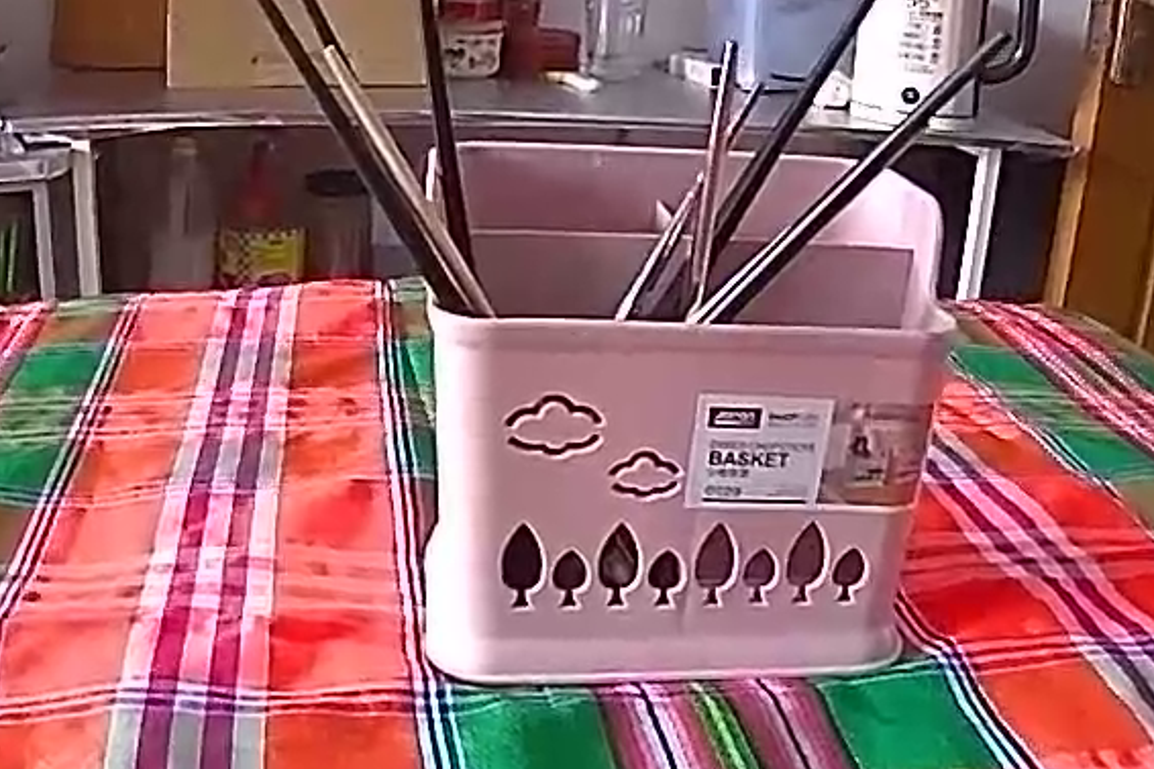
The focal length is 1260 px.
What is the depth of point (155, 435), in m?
0.501
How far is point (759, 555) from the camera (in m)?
0.369
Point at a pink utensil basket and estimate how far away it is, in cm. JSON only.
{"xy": [657, 496], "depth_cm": 35.3}
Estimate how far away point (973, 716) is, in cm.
37.0
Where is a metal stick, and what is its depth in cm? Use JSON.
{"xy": [759, 276], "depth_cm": 34.2}
